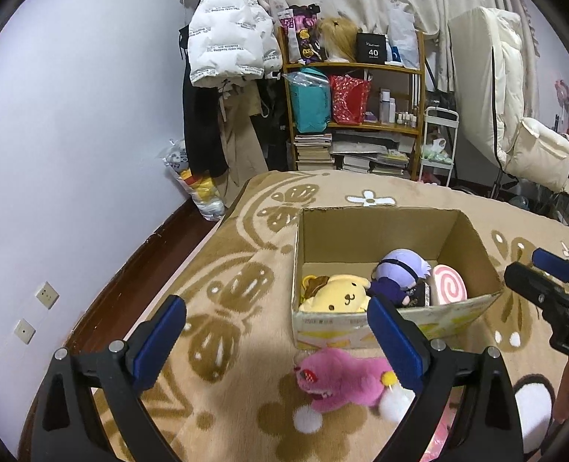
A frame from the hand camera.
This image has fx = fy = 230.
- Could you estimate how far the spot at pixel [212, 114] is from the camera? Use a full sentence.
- Looking through the camera, the spot at pixel [212, 114] is about 90.3 cm away.
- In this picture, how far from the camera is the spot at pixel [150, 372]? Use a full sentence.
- From the lens, the spot at pixel [150, 372] is about 6.1 cm away.
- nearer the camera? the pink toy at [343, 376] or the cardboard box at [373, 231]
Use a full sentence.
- Checking the pink toy at [343, 376] against the cardboard box at [373, 231], the one with less depth is the pink toy.
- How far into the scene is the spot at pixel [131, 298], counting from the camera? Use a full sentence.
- The range from the camera to the spot at pixel [131, 298] is 87.8 cm.
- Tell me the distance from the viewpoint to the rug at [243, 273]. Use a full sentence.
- Along the camera's viewing axis, the rug at [243, 273] is 36.8 cm out.
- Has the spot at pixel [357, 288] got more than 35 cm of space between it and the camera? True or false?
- false
